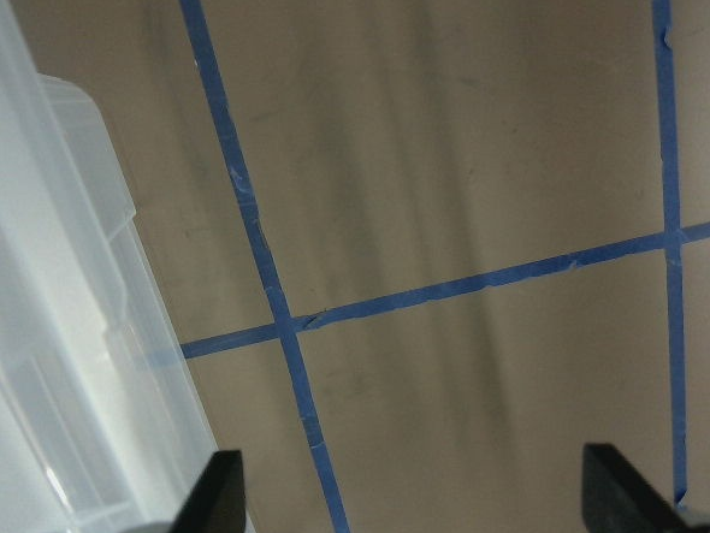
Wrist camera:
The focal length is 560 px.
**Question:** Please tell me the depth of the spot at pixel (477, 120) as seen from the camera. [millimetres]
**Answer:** approx. 301 millimetres

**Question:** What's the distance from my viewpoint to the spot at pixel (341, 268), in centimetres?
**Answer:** approx. 32.3 centimetres

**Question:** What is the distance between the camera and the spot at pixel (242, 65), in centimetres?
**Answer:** approx. 28.4 centimetres

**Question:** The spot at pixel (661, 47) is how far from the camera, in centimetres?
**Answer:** approx. 29.5 centimetres

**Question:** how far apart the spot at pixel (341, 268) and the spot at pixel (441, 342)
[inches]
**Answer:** approx. 3.1 inches

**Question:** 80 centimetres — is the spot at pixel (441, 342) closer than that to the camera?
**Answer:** yes

